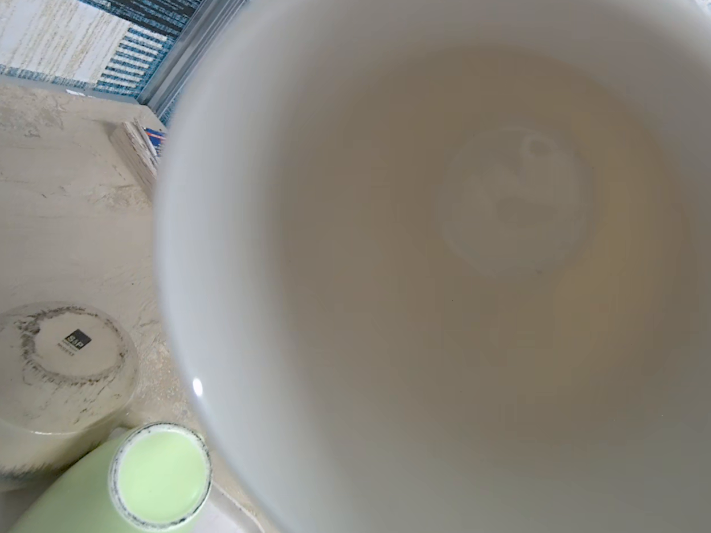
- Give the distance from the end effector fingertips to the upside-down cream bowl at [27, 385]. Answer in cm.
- 24.1 cm
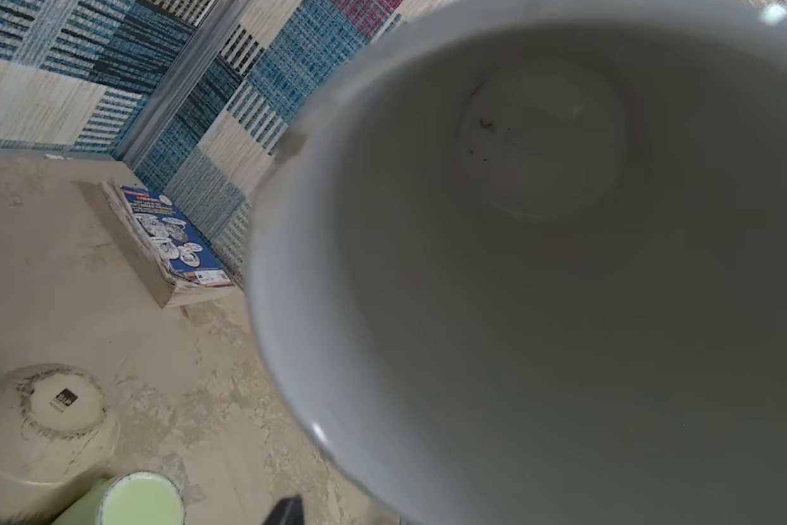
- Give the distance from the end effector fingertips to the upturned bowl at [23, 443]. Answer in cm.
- 30.5 cm
